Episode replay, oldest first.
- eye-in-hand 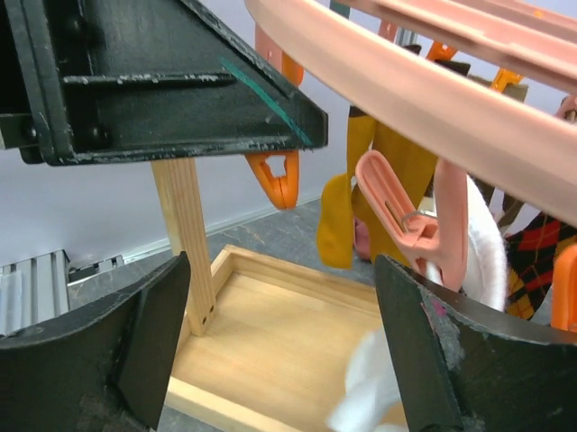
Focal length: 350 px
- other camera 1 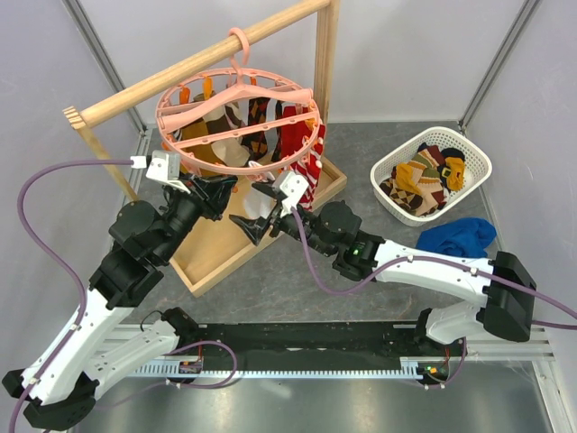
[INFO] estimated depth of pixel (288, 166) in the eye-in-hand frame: 4.6 inches
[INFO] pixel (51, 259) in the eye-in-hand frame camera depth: 24.0 inches
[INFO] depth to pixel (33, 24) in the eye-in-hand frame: 3.6 inches
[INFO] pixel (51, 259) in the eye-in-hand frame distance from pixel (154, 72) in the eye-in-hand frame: 25.0 inches
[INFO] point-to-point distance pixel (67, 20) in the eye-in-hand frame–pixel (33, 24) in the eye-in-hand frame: 0.4 inches
